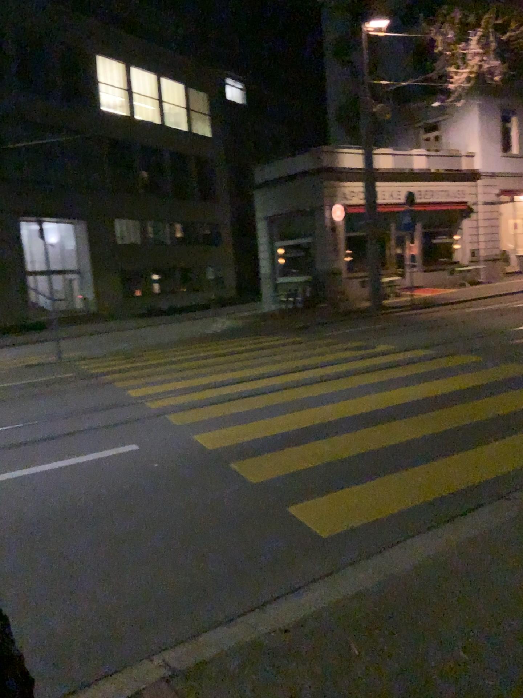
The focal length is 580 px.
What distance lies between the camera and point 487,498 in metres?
4.14

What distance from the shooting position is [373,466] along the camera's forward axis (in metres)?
4.84

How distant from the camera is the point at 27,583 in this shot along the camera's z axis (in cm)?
341

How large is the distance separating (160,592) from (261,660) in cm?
94

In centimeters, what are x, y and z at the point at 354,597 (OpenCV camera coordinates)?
(48, 131, 298)

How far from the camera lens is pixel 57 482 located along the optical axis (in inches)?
193

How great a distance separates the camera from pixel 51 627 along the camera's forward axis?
3.00m

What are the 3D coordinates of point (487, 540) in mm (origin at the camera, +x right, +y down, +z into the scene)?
(1368, 1194, 3510)

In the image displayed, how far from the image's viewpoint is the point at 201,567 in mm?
3500

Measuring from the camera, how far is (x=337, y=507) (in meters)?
4.16

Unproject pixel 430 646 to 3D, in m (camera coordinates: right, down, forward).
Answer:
(0.73, 1.30, 2.49)

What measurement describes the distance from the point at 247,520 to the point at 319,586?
986mm

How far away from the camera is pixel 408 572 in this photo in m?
3.19

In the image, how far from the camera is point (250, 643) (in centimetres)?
263
